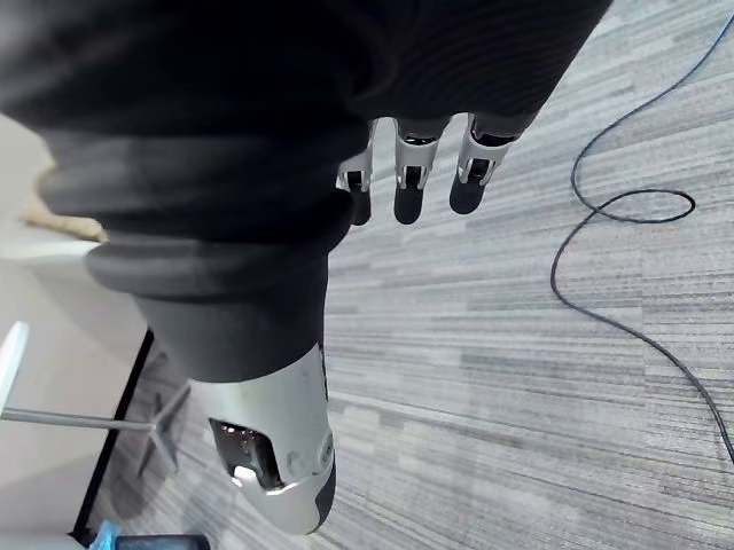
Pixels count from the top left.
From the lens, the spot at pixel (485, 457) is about 641 mm away.
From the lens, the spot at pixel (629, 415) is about 543 mm away.
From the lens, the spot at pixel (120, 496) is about 1384 mm away.
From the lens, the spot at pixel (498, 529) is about 590 mm away.
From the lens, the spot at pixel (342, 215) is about 65 mm away.
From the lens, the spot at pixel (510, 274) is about 741 mm away.
